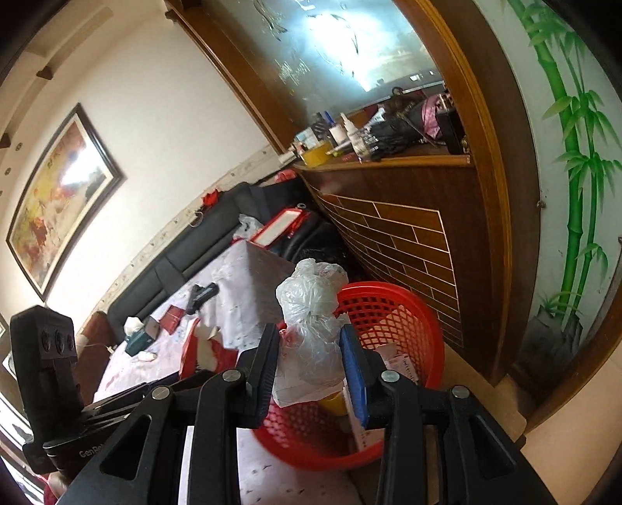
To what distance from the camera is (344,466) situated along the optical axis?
0.12 metres

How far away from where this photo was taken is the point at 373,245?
29.84 inches

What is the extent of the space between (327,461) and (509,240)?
371mm

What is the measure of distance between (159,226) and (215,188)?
56.8cm

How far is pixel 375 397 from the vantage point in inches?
2.70

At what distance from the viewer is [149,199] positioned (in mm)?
1556

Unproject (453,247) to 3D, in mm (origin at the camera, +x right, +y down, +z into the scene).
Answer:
(295, -43, 415)

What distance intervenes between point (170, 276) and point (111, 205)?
871 mm

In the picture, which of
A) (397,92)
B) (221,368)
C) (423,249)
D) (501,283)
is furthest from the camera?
(423,249)

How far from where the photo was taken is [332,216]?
1.01 m

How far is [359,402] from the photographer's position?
70mm

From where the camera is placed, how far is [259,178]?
1.74 metres

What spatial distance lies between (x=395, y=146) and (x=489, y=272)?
0.29m

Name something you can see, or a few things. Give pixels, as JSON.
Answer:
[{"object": "knotted clear plastic bag", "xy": [311, 307]}]

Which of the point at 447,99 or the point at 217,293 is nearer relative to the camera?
the point at 447,99

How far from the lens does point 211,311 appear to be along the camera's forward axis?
0.53 m

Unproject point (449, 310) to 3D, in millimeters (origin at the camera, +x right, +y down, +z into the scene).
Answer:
(406, 120, 587)

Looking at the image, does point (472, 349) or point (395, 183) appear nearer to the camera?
point (395, 183)
